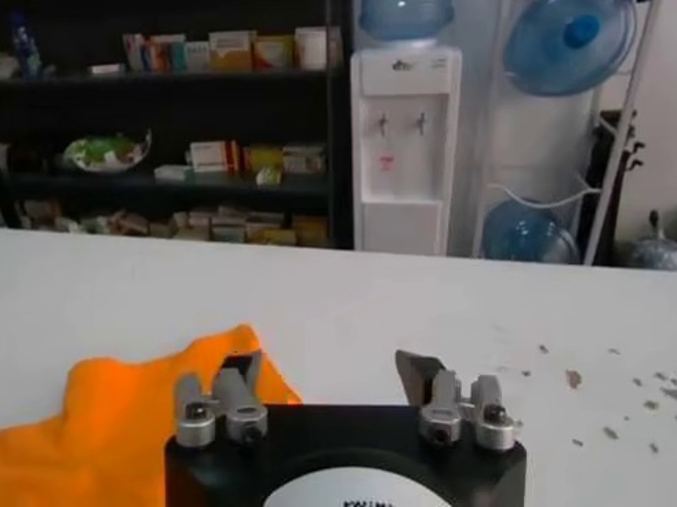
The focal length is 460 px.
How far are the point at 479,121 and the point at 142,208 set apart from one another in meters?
1.468

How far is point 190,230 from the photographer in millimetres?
1894

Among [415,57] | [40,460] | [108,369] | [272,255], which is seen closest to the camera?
[40,460]

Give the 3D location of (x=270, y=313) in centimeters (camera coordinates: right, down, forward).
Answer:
(-5.8, 5.1, 38.8)

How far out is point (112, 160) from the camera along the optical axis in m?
1.621

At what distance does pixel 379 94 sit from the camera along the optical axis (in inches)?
49.07

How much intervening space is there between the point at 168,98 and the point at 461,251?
1274 mm

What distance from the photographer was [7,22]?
1711 mm

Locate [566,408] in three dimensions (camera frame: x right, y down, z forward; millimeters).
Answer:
(142, 97, 293)

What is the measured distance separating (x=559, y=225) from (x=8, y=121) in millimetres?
2236

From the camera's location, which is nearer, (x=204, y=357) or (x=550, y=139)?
(x=204, y=357)

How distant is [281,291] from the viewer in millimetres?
417

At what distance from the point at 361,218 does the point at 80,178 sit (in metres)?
1.115

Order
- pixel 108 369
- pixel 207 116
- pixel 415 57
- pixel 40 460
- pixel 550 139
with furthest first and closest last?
1. pixel 207 116
2. pixel 550 139
3. pixel 415 57
4. pixel 108 369
5. pixel 40 460

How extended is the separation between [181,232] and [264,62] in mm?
783

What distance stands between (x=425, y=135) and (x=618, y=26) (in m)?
0.486

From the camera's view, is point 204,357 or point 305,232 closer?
point 204,357

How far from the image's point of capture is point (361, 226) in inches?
57.32

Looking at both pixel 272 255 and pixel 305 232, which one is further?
pixel 305 232

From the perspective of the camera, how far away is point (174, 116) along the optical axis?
1.750 m

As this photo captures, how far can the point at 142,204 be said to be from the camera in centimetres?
203.2

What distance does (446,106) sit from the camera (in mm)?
1253

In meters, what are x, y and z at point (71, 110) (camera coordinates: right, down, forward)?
(-1.115, -0.594, 1.827)
